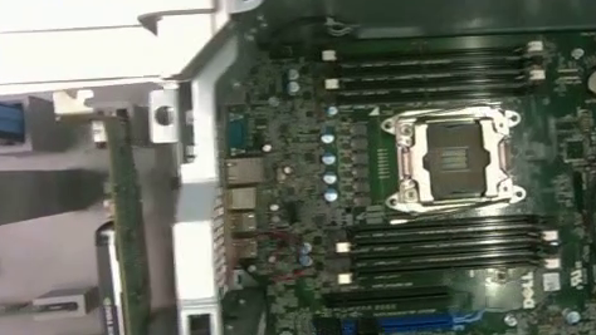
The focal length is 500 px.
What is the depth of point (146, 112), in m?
0.358
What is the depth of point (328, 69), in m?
0.353
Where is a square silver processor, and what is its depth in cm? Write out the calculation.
Pixel: (452, 149)
Endpoints: (449, 109), (456, 208)
Apparent span = √((456 − 449)² + (208 − 109)²) = 99 px
Physical span ≈ 7.2 cm
Depth = focal length × physical span ÷ apparent span = 500 × 7.2 ÷ 99 = 36.4 cm
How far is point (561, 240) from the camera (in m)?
0.364
